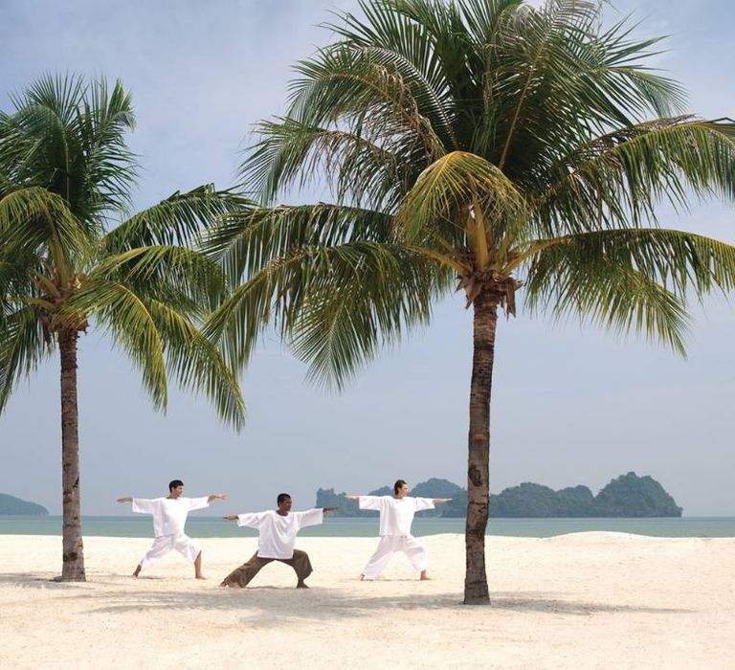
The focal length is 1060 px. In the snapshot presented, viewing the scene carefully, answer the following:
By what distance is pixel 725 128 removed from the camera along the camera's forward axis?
11.1 m

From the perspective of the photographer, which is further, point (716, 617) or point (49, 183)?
point (49, 183)

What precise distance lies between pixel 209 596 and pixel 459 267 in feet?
15.9

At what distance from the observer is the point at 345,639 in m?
9.16

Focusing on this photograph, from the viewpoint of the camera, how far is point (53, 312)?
1452cm

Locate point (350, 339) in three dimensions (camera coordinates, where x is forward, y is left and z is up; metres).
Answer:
(12.80, 0.20, -0.05)

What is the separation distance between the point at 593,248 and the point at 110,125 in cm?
728

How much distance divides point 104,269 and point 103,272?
0.45 ft

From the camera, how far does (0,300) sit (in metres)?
13.8

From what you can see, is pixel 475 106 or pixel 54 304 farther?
pixel 54 304

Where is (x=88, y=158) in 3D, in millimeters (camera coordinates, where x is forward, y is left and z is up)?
(14914, 3936, 2491)

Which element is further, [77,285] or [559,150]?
[77,285]

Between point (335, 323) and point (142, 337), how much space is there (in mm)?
2547

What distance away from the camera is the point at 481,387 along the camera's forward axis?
11.7 metres

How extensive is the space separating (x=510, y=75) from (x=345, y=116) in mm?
1900

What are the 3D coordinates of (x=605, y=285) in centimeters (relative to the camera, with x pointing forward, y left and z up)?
(1275, -287, 59)

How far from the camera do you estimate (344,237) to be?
481 inches

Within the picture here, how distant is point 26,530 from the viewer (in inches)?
2763

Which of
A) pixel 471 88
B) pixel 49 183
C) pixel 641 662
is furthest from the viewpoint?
pixel 49 183

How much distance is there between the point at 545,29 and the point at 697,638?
632cm

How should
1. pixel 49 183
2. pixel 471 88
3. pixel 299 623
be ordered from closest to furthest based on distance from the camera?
1. pixel 299 623
2. pixel 471 88
3. pixel 49 183

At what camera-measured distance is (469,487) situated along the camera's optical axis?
11.8 metres

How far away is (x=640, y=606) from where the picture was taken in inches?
474
